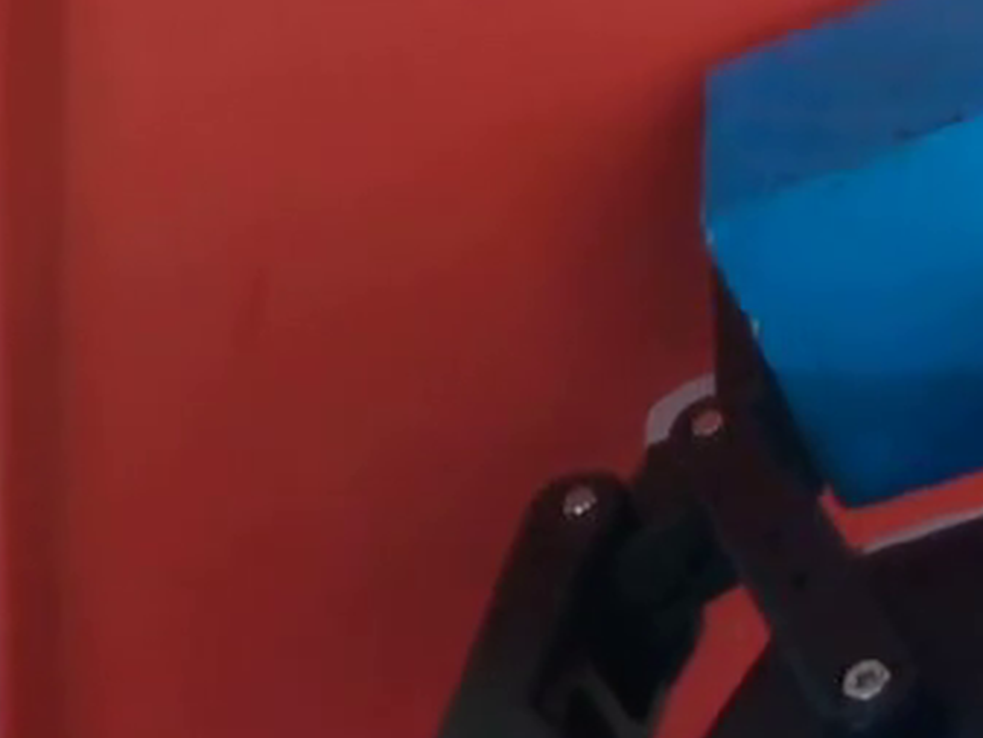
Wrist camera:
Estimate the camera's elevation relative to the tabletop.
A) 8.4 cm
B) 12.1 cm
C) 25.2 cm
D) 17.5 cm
C
